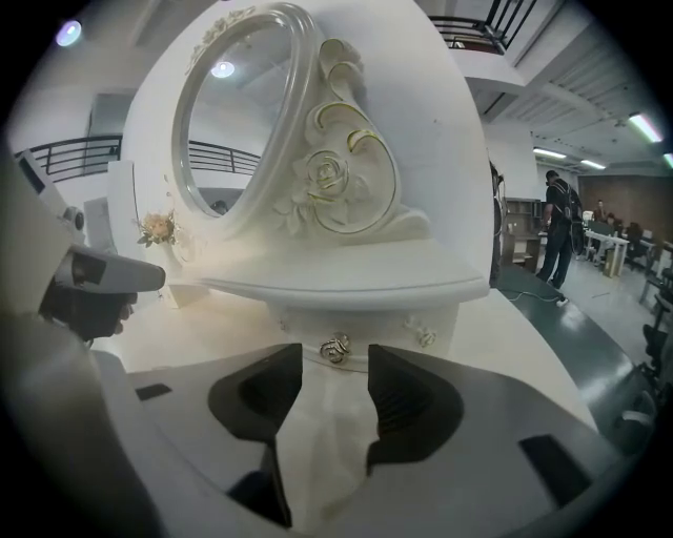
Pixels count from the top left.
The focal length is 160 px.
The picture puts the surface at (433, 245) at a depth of 16.5 centimetres.
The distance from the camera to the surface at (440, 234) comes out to 20.2 centimetres.
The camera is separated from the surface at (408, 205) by 20.0 centimetres.
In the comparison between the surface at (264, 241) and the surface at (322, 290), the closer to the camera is the surface at (322, 290).
